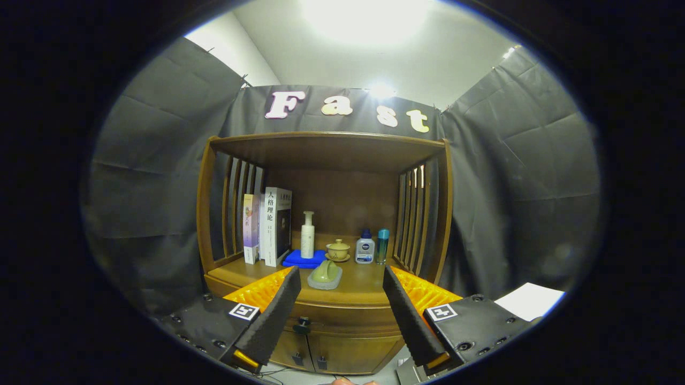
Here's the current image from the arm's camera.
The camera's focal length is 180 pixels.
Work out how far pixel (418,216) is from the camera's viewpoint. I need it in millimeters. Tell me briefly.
Pixel (418,216) sits 437 millimeters from the camera.

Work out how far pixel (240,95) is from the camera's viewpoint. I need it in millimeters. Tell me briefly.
Pixel (240,95) sits 903 millimeters from the camera.

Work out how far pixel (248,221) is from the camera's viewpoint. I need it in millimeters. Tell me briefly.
Pixel (248,221) sits 427 millimeters from the camera.

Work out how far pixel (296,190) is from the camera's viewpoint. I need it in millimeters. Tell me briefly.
Pixel (296,190) sits 645 millimeters from the camera.

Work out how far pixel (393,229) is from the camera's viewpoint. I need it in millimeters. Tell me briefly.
Pixel (393,229) sits 639 millimeters from the camera.

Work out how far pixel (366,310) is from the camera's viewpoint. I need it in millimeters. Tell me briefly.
Pixel (366,310) sits 277 millimeters from the camera.

